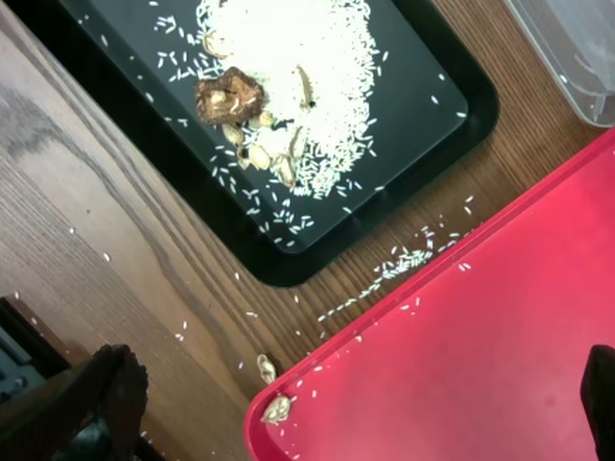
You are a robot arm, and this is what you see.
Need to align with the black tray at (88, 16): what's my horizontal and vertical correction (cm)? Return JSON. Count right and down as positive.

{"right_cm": -18.1, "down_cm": -5.4}

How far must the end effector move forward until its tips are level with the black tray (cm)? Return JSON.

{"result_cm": 25.1}

